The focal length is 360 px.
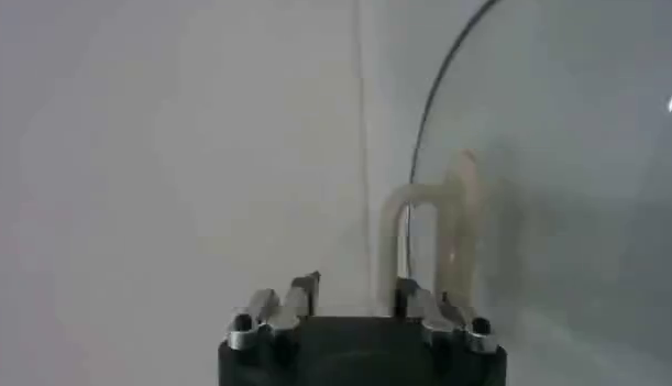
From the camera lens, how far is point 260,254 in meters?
0.554

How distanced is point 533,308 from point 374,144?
331 mm

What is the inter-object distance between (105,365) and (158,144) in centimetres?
34.8

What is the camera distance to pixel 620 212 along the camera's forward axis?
145mm

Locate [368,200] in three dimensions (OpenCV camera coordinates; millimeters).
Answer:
(51, 12, 558)

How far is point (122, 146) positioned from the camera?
20.39 inches

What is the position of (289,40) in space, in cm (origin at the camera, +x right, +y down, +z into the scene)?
(-6.7, -22.1, 52.3)

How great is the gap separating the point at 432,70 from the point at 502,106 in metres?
0.099

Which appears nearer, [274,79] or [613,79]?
[613,79]

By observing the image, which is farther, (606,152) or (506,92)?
(506,92)

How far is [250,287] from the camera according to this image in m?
0.557

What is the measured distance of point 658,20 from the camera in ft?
0.404

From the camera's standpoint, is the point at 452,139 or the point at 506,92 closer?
the point at 506,92

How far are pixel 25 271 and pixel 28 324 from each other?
82mm

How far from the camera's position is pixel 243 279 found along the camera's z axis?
0.555 m

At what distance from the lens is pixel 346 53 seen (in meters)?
0.531

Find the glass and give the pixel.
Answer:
(579, 155)

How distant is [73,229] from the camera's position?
523 mm
